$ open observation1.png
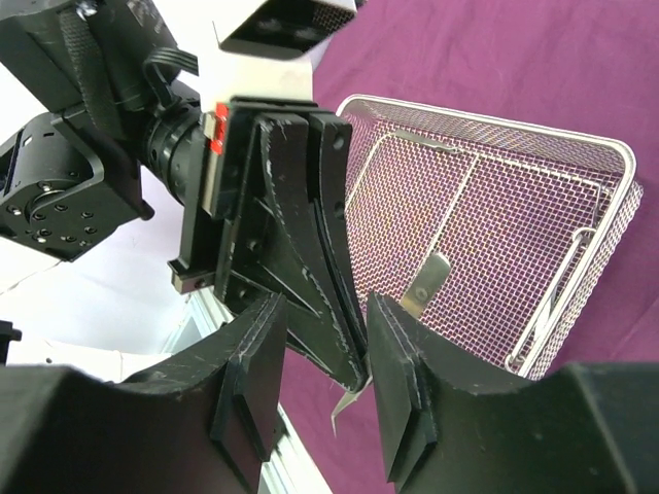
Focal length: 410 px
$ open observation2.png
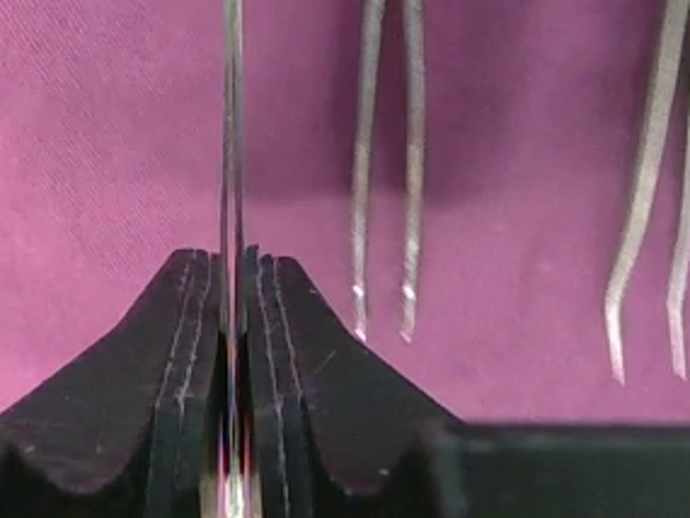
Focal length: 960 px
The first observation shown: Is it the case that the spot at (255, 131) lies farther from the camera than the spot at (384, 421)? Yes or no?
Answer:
yes
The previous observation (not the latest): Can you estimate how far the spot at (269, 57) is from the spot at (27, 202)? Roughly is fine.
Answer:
around 159 millimeters
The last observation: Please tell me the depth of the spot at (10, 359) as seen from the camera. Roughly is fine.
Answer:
around 181 millimeters
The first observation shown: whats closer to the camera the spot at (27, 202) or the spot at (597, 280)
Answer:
the spot at (27, 202)
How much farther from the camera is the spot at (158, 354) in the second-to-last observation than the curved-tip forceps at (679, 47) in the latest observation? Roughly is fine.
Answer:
748 millimeters
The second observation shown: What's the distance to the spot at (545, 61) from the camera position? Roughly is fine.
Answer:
around 149 millimeters
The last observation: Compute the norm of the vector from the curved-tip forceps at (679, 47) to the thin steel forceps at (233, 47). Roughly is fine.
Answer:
around 67 millimeters
